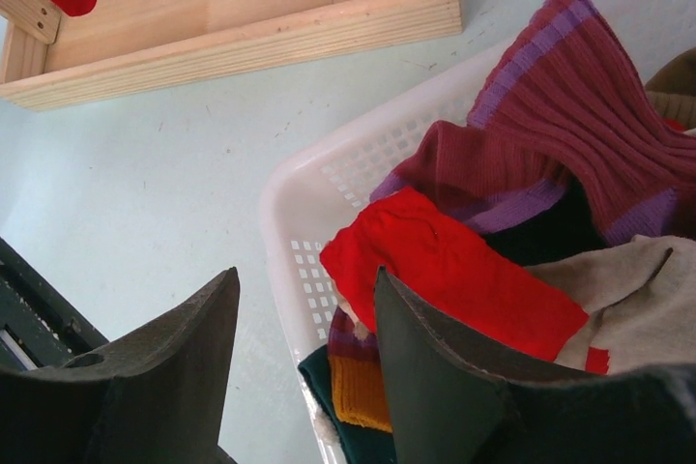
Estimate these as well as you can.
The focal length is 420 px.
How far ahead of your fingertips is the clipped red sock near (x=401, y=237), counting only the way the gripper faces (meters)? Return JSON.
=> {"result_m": 0.069}
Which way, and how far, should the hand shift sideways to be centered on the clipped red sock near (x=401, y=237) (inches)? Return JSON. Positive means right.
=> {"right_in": 2.2}
